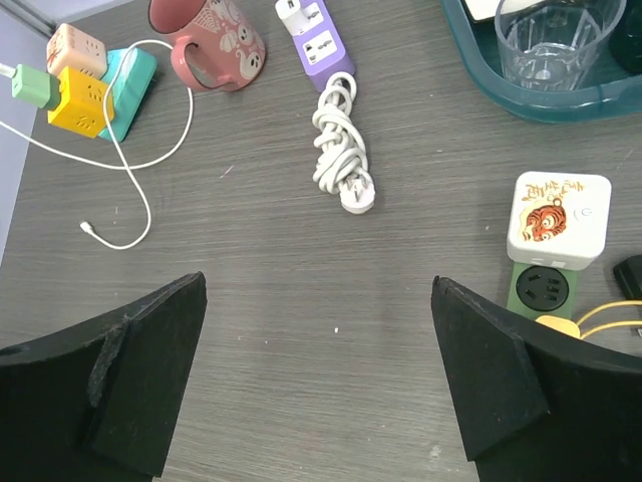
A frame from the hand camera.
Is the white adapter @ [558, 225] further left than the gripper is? No
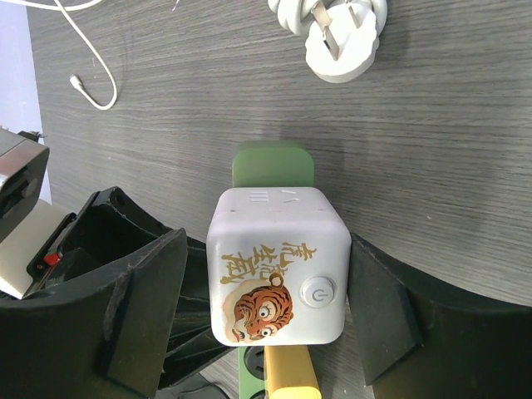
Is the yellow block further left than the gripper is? No
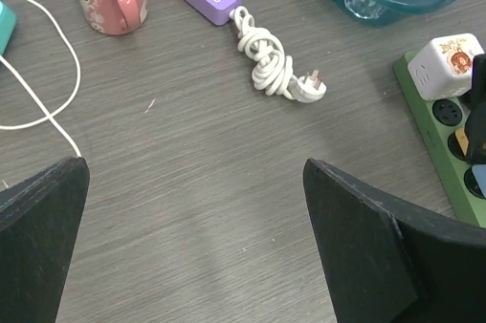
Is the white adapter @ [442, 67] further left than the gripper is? No
